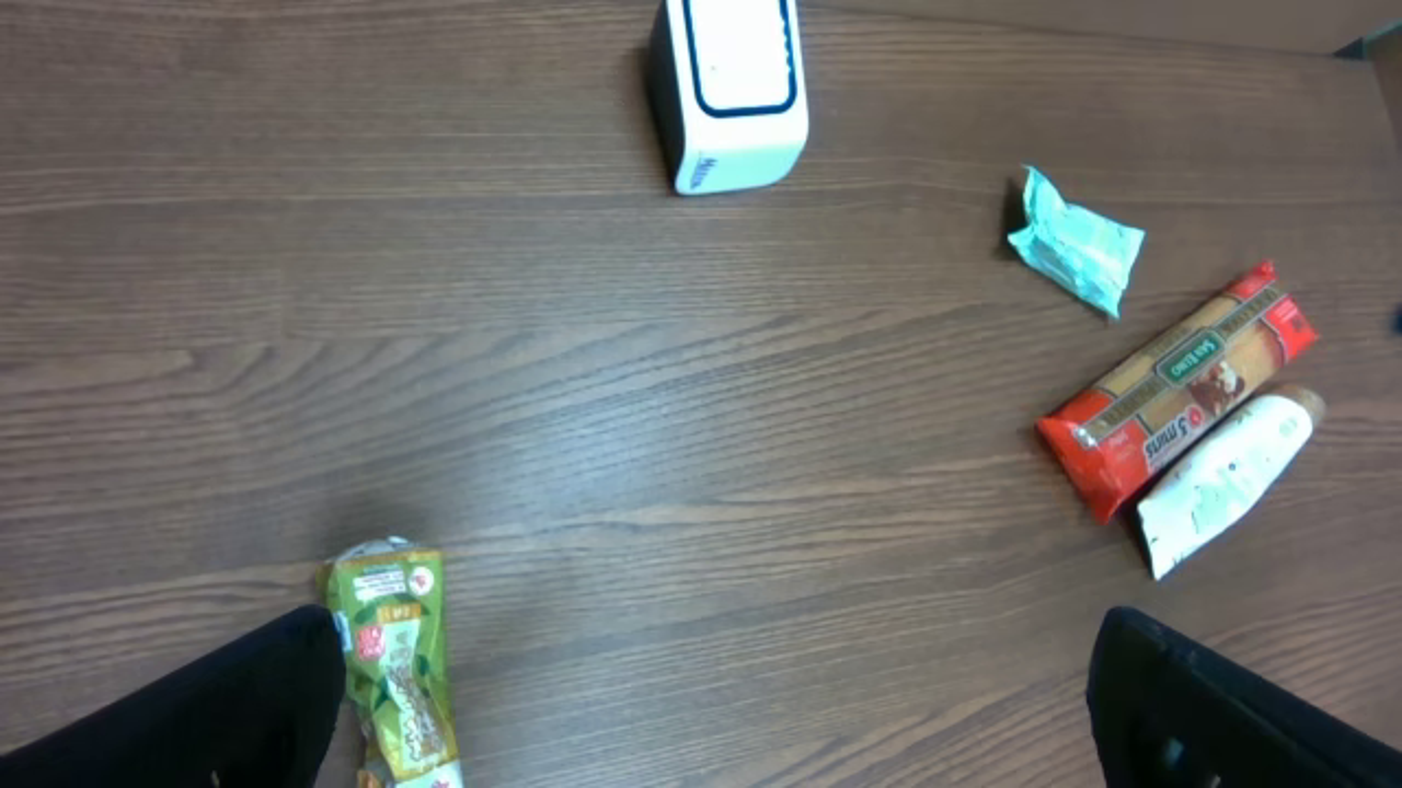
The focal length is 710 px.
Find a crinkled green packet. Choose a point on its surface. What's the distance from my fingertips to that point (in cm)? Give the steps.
Where the fingertips would meet: at (697, 647), depth ≈ 9.5 cm
Crinkled green packet: at (1074, 244), depth ≈ 56.8 cm
Forward = object depth − fingertip depth = 56.8 − 9.5 = 47.3 cm
Right of the fingertips ≈ 29.8 cm
Down from the fingertips ≈ -15.6 cm
Total distance = √(forward² + right² + down²) = √(47.3² + 29.8² + (-15.6)²) = 58.0 cm
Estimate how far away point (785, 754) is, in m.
0.444
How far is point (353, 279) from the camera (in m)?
0.425
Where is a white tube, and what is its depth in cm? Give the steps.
Pixel: (1219, 480)
Opposite edges: (1197, 448), (1252, 504)
Apparent size = √((1252 − 1197)² + (504 − 448)²) = 78 px
Actual size ≈ 6.3 cm
Distance = focal length × actual size ÷ apparent size = 710 × 6.3 ÷ 78 = 57.3 cm
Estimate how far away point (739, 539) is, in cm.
46.4
